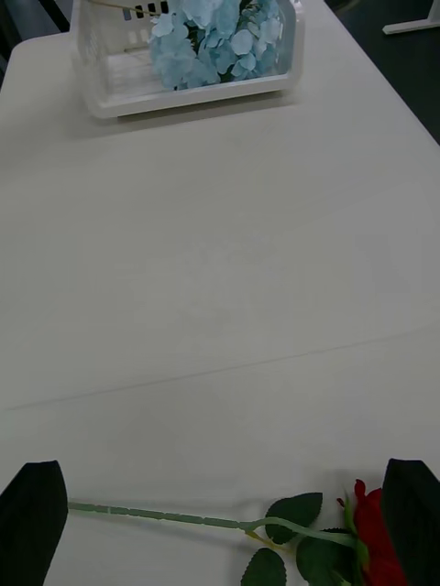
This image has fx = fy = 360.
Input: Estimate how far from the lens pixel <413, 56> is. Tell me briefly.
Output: Around 206.1 cm.
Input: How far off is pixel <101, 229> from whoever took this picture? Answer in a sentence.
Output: Its depth is about 50.5 cm.
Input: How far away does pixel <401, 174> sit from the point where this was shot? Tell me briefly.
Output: Approximately 51.5 cm.
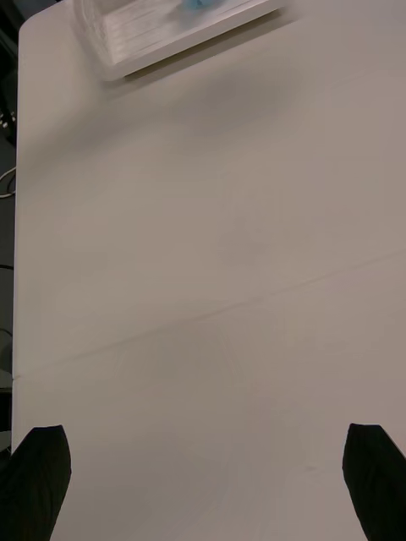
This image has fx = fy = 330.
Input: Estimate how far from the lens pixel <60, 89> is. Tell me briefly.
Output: Around 67.2 cm.
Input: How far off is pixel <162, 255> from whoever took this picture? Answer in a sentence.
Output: Its depth is about 44.6 cm.
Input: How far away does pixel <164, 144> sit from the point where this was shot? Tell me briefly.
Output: Approximately 52.7 cm.
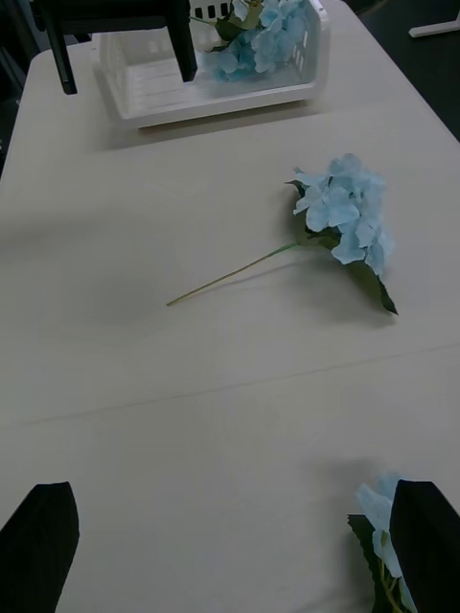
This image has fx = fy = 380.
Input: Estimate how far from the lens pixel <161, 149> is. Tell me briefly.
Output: Around 62.7 cm.
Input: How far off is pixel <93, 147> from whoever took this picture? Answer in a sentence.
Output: Its depth is about 65.1 cm.
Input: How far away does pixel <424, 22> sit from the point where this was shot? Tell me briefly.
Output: Approximately 230.6 cm.
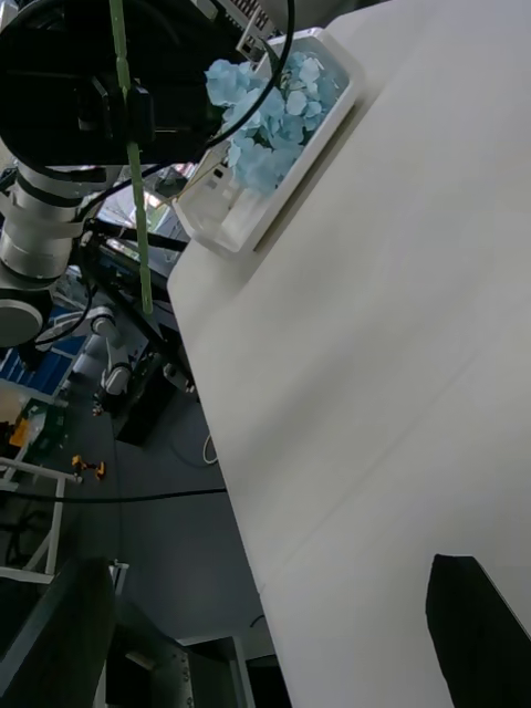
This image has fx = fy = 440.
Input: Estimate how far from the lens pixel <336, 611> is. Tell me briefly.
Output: Around 36.6 cm.
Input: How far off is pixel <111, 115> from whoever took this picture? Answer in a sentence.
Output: Its depth is about 19.5 cm.
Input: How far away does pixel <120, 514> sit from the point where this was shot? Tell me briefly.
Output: Approximately 267.0 cm.
